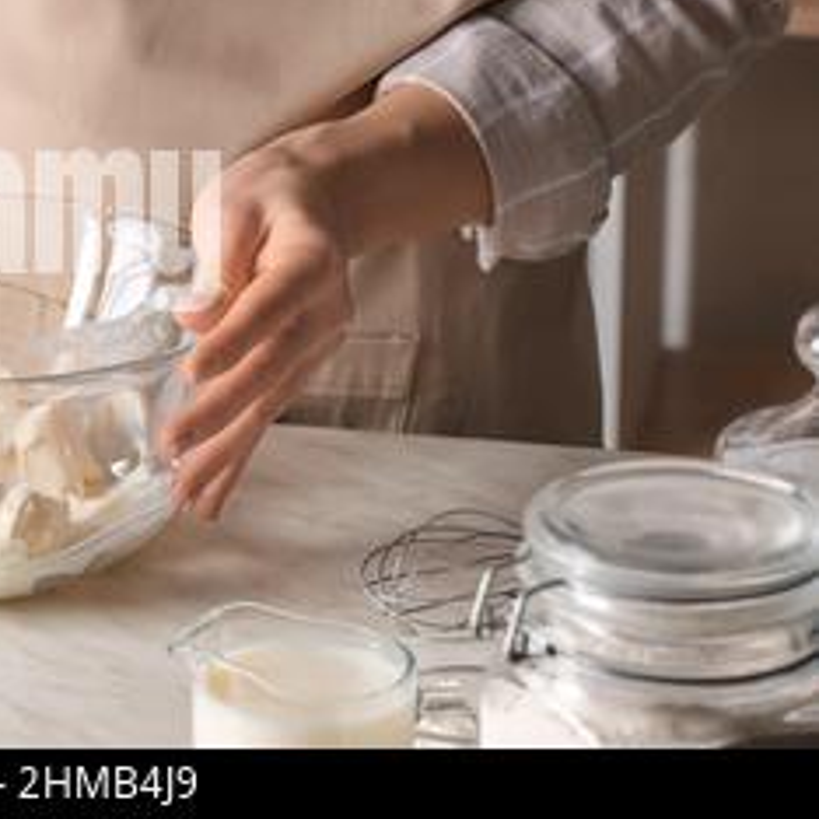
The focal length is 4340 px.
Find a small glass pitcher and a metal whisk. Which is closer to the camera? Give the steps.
Small glass pitcher: pixel (299, 684), depth ≈ 162.3 cm
Metal whisk: pixel (446, 572), depth ≈ 188.8 cm
Depths: 162.3 < 188.8
Answer: small glass pitcher
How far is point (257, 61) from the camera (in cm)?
215.9
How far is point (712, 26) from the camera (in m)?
2.137
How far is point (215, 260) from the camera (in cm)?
191.3
